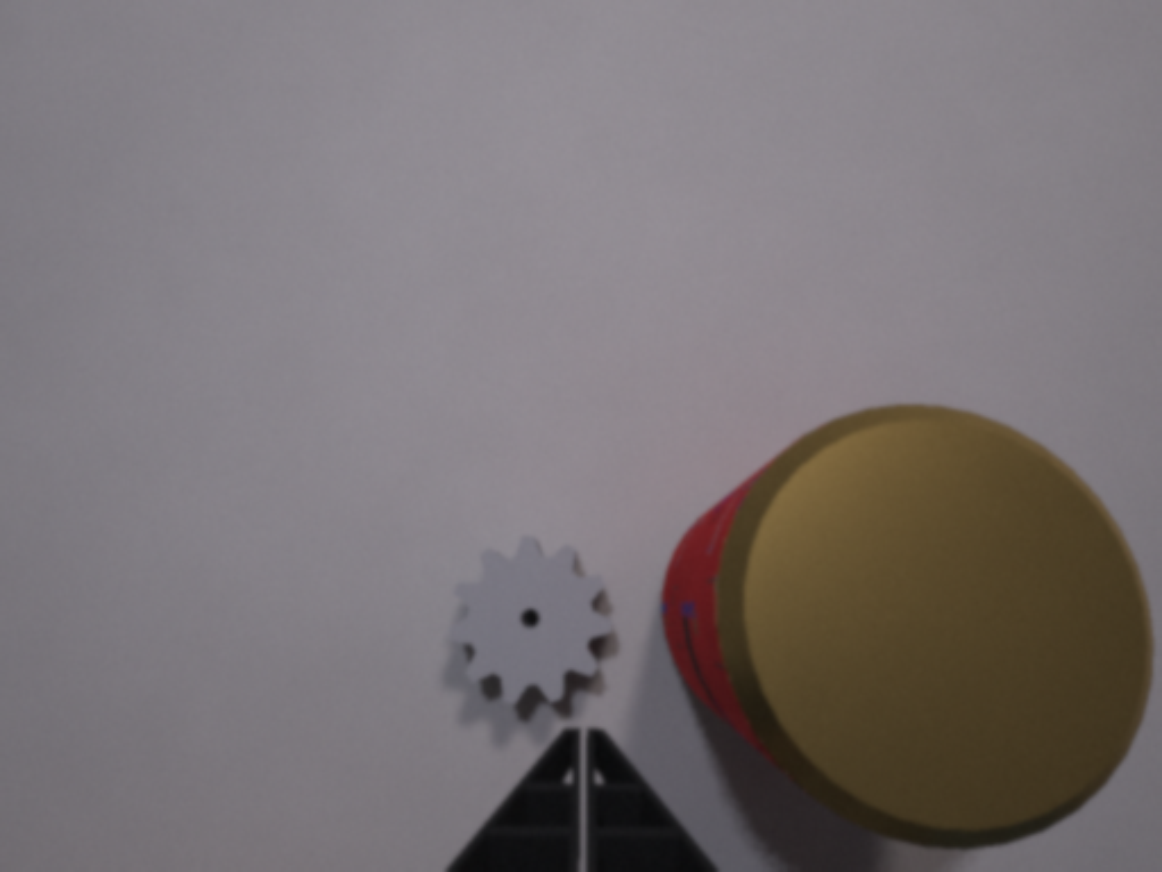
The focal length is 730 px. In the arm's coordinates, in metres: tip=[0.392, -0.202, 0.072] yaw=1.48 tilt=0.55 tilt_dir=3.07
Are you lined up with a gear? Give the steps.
Gear: at (509, 632)
Where the gripper would land: (586, 689)
Error right in the image ~ -0.022 m
Error up in the image ~ 0.018 m
Image right, in the arm's axes = (cos(yaw), sin(yaw)) = (cos(1.48), sin(1.48)) = (0.091, 0.996)
Image up, in the arm's axes = (-sin(yaw), cos(yaw)) = (-0.996, 0.091)
Move = error right * image right + error up * image up = -0.022 * (0.091, 0.996) + 0.018 * (-0.996, 0.091) = (-0.020, -0.020) m
Goal = tip + move = (0.392, -0.202) + (-0.020, -0.020) = (0.372, -0.222) m
Length of the move = sqrt((-0.020)**2 + (-0.020)**2) = 0.028 m
Lined up (within 0.02 m)? 0.028 >= 0.02, so no
